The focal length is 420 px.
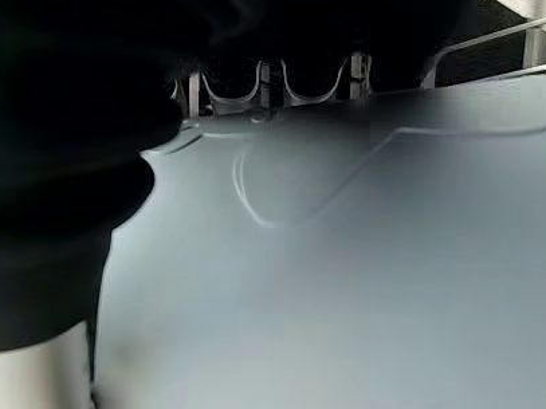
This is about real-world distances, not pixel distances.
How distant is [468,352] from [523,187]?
0.113 feet

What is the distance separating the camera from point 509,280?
0.272ft

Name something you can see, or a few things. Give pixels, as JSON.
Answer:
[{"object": "mug", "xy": [392, 288]}]

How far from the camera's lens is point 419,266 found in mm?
85

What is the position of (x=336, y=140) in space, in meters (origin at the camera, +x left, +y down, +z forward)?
(-0.014, -0.014, 0.092)

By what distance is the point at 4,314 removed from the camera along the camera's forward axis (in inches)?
2.40

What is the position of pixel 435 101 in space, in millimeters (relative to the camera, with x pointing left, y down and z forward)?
(-35, -22, 93)

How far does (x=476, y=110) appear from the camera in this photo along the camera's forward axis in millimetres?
91

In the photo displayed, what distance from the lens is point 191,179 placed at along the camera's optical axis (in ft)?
0.316

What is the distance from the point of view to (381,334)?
0.085 metres

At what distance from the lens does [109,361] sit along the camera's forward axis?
9.3 centimetres

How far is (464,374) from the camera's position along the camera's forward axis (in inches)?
3.30

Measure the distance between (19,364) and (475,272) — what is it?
83 millimetres

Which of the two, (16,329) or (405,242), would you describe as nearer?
(16,329)

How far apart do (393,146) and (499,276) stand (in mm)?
33

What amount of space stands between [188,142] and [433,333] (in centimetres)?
6.7

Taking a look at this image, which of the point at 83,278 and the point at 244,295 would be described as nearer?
the point at 83,278
